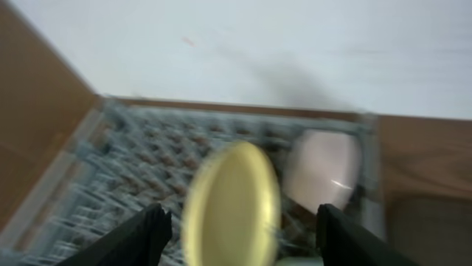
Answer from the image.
axial distance tip to the dish rack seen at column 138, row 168: 31.7 centimeters
the dish rack sideways correction: left by 19.4 centimeters
